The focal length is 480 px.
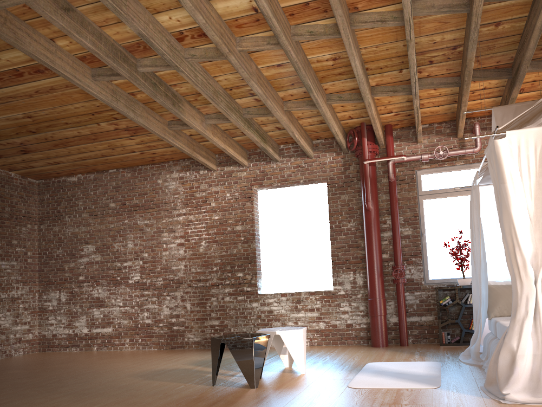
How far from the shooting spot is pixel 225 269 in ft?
26.9

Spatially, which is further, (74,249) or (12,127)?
(74,249)

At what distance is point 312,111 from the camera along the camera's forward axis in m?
6.91

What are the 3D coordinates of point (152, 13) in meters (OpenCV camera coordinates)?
(-1.11, -1.76, 4.69)

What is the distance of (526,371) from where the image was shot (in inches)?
135

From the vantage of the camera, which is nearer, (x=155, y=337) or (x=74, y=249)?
(x=155, y=337)

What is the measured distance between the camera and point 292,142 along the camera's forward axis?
8.12 m

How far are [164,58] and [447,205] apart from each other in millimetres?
4670

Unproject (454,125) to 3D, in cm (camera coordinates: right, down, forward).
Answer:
(281, -120, 734)

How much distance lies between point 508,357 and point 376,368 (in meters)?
1.81

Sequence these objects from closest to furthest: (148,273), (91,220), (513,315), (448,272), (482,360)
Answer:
(513,315) < (482,360) < (448,272) < (148,273) < (91,220)

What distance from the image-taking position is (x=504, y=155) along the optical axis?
3745 millimetres

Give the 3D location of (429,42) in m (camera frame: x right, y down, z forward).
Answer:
(1.70, -1.73, 5.24)

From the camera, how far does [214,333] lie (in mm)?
8096

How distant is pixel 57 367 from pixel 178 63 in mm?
4697

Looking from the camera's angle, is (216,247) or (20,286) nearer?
(216,247)

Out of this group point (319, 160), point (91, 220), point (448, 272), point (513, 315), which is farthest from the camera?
point (91, 220)

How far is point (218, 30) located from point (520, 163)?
116 inches

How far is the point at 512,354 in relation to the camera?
3495 mm

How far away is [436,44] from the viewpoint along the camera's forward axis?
529cm

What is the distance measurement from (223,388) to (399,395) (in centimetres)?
174

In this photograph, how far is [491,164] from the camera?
4098 mm

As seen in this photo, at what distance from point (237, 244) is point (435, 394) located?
4.92 meters
